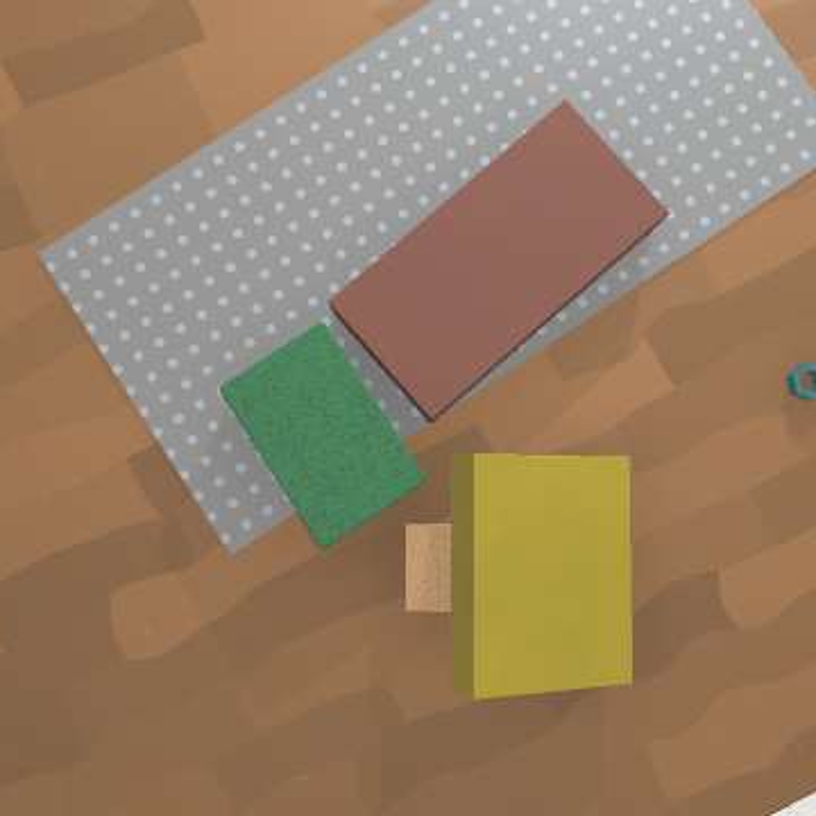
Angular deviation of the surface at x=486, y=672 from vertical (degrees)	69
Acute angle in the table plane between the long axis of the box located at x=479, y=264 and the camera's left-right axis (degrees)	41
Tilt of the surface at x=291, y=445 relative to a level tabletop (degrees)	0
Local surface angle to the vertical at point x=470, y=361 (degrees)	90
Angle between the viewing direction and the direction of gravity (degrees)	5
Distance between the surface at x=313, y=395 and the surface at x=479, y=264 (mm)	117
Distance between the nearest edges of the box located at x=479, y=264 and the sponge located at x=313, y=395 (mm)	9
